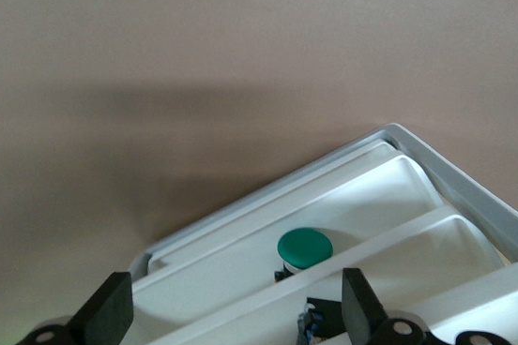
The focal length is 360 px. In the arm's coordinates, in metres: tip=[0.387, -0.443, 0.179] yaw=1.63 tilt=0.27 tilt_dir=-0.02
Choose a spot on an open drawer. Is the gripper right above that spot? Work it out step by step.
Open drawer: at (381, 193)
Going straight down, the gripper lands at: (254, 139)
Offset right in the image ≈ 0.093 m
Offset up in the image ≈ -0.009 m
Image right, in the arm's axes = (cos(yaw), sin(yaw)) = (cos(1.63), sin(1.63)) = (-0.059, 0.998)
Image up, in the arm's axes = (-sin(yaw), cos(yaw)) = (-0.998, -0.059)
Move = offset right · image right + offset up · image up = 0.093 · (-0.059, 0.998) + (-0.009) · (-0.998, -0.059) = (0.003, 0.093) m
New position = tip + move = (0.387, -0.443) + (0.003, 0.093) = (0.390, -0.350) m
Length of the move = √(0.003² + 0.093²) = 0.093 m
Lined up (within 0.02 m)? 0.093 ≥ 0.02, so no
